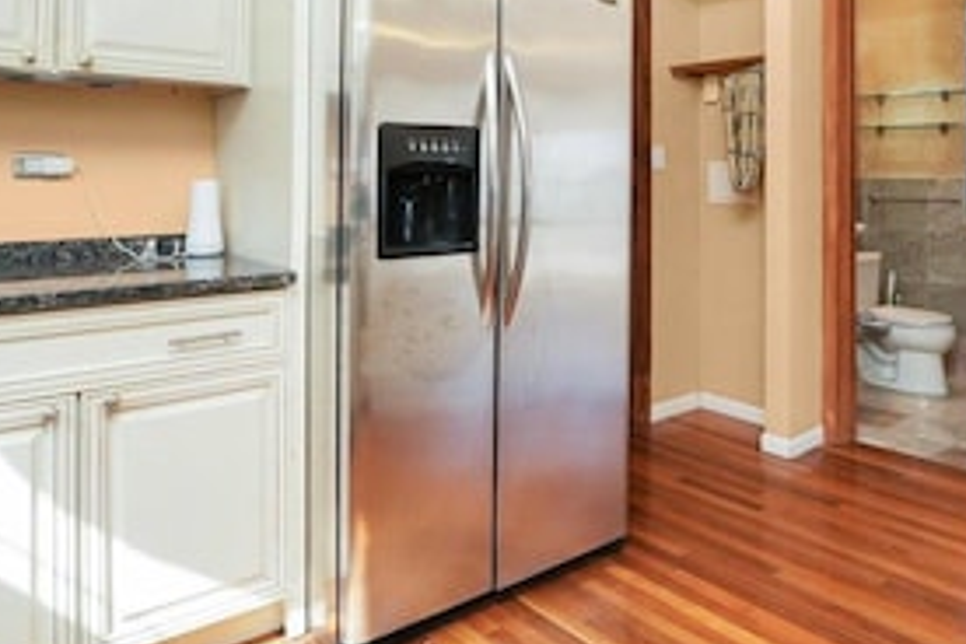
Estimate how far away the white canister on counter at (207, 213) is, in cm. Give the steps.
Edge pixels: (205, 177), (204, 257)
True size ≈ 23.0 cm
Size in the image = sqrt((205 - 204)^2 + (257 - 177)^2) = 80 px
Focal length ≈ 820 px
Depth = focal length * true size / size in the image = 820 * 23.0 / 80 = 235.8 cm
